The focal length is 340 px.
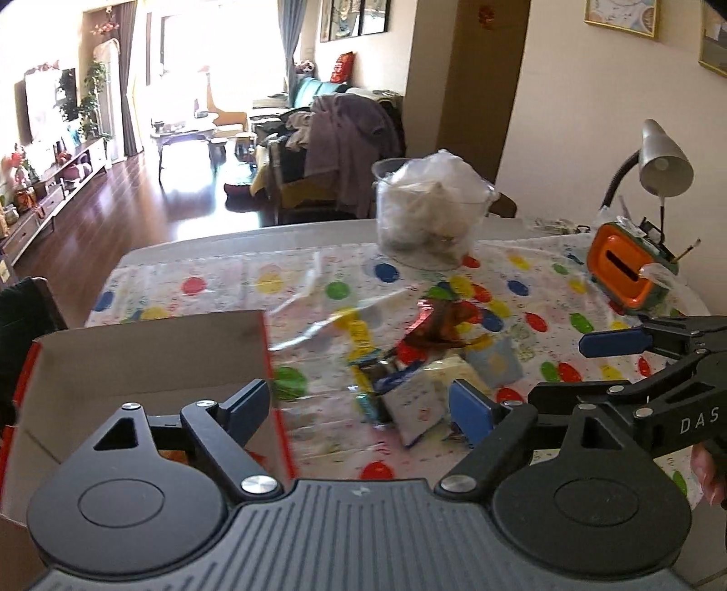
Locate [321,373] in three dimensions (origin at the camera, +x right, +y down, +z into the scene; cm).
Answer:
(-4.5, 8.3, 39.8)

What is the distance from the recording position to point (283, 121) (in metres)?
1.93

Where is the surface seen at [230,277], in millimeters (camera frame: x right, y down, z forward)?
(-209, -41, 526)

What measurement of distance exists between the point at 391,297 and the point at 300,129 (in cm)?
167.5

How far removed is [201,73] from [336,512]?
4.89 metres

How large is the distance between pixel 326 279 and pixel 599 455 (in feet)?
1.65

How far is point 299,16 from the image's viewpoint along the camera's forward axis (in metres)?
3.17

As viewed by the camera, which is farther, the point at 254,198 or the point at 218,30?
the point at 218,30

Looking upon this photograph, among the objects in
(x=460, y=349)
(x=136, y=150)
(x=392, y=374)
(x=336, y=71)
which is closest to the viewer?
(x=392, y=374)

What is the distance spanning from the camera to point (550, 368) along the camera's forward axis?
0.43 metres

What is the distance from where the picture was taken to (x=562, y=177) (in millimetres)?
978

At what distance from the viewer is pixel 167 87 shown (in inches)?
129.57

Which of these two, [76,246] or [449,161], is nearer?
[449,161]

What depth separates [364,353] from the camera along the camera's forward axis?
424mm

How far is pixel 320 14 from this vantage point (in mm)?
3100

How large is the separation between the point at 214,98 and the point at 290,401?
15.274ft

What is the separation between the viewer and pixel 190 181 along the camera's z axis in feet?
9.39

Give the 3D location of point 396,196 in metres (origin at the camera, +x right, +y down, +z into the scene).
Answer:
(0.062, -0.176, 0.542)

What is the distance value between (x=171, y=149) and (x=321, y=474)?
12.522 feet

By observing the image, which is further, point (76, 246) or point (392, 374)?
point (76, 246)

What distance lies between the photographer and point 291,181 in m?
1.90

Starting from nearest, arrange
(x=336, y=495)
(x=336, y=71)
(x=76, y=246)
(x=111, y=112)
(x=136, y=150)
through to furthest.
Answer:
(x=336, y=495) → (x=76, y=246) → (x=336, y=71) → (x=111, y=112) → (x=136, y=150)

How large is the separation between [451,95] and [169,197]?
2.45 m
